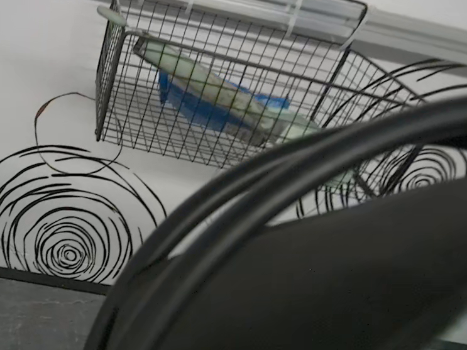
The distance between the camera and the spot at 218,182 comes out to nine centimetres.
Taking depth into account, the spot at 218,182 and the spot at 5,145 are fifty-one centimetres apart.
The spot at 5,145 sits fifty-one centimetres from the camera.
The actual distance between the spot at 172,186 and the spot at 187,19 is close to twenty-three centimetres.
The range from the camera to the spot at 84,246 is sixty-one centimetres.
